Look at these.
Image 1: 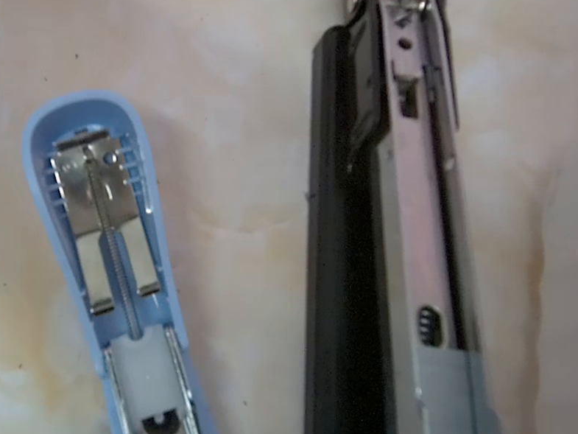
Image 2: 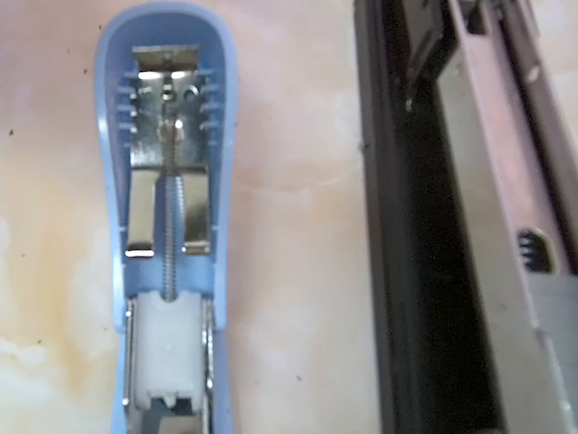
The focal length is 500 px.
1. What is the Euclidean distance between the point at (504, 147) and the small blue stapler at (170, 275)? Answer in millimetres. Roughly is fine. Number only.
68
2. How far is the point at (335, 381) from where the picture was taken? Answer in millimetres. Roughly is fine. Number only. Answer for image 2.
112
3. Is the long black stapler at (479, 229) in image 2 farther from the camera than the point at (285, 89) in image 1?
nope
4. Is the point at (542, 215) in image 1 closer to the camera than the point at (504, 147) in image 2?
nope
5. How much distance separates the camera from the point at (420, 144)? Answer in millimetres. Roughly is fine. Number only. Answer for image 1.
133
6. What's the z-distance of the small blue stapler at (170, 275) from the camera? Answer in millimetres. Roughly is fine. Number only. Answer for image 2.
97
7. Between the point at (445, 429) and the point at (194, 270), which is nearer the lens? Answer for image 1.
point at (445, 429)
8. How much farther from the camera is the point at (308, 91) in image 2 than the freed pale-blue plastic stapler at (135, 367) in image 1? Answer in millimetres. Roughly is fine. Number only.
37
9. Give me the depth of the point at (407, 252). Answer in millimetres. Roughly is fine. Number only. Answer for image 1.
120
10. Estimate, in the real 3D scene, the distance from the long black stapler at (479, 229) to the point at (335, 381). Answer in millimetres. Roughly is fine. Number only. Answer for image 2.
41
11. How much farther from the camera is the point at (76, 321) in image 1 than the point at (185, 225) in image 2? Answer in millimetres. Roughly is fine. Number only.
24
